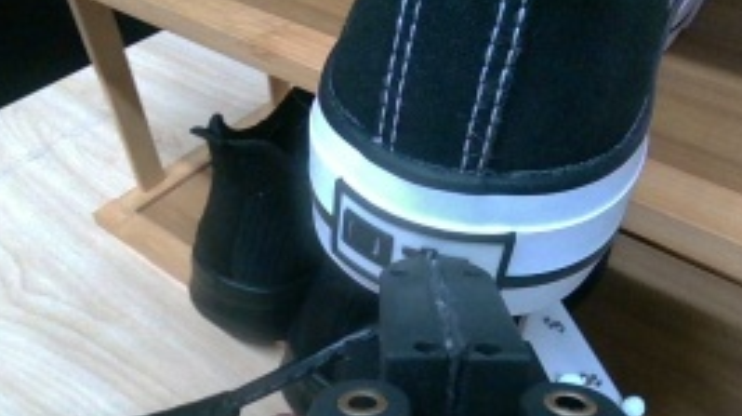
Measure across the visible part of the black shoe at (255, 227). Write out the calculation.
True span: about 11.5 cm
Edges: (253, 339), (257, 124)
Span in the image = sqrt((257 - 253)^2 + (339 - 124)^2) = 215 px
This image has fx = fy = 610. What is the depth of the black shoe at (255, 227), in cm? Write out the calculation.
Depth = focal length * true span / span in the image = 610 * 11.5 / 215 = 32.6 cm
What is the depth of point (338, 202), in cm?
15.0
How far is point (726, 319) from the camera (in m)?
0.36
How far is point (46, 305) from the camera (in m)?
0.37
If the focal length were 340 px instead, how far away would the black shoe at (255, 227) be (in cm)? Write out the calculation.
Depth = focal length * true span / span in the image = 340 * 11.5 / 215 = 18.2 cm
